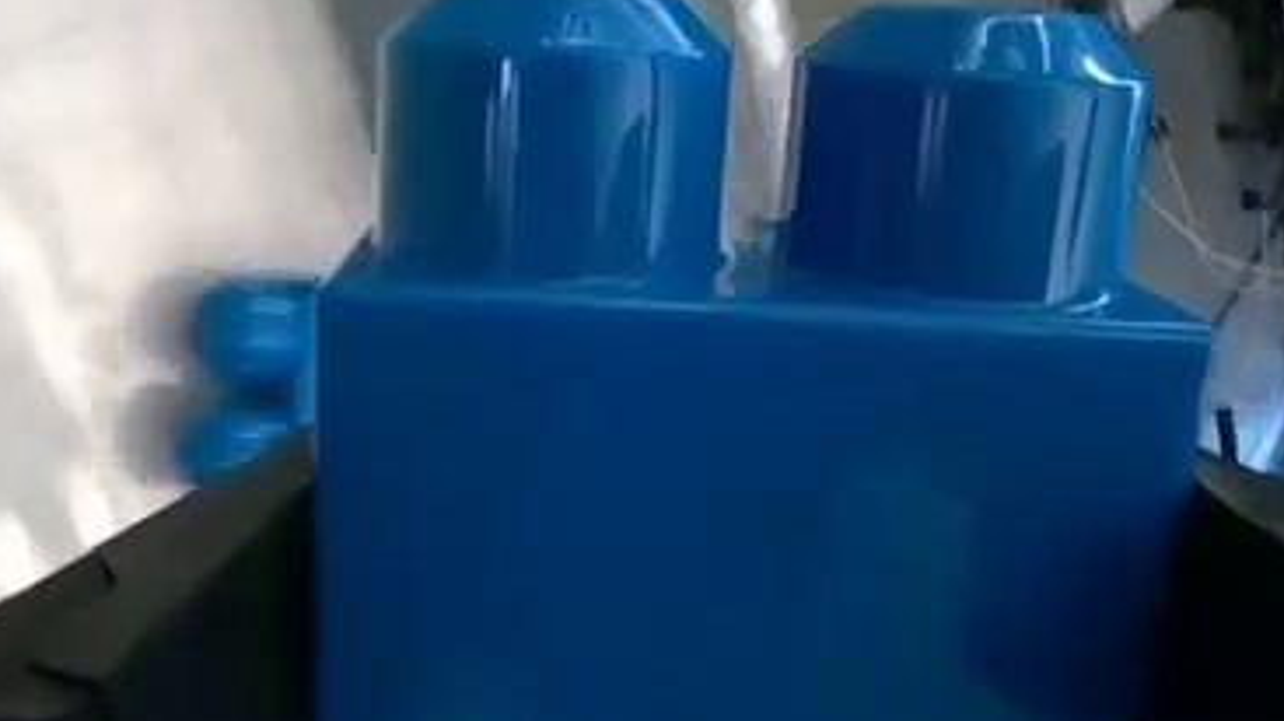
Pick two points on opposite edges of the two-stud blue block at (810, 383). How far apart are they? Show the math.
True span ≈ 6.4 cm
Edge pixels: (313, 383), (1201, 383)
Span in pixels = 1201 - 313 = 888 px
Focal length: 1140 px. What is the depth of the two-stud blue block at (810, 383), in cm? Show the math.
Distance = focal length × true span / span in pixels = 1140 × 6.4 / 888 = 8.2 cm
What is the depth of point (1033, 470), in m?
0.084
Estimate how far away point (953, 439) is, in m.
0.083
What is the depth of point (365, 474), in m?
0.082
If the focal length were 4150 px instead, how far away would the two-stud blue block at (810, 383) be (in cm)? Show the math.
Distance = focal length × true span / span in pixels = 4150 × 6.4 / 888 = 29.9 cm
